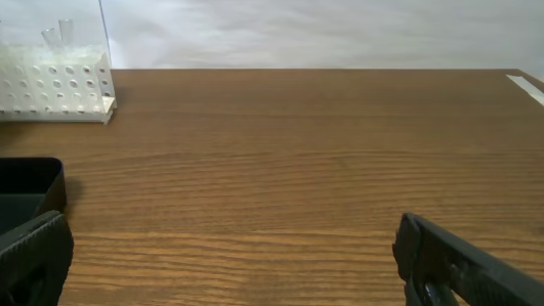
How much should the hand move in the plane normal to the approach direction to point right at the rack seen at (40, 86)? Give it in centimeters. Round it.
26 cm to the left / 9 cm down

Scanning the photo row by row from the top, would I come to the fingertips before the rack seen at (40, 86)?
no

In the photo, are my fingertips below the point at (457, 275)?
no

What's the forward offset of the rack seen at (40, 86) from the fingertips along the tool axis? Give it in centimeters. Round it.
34 cm

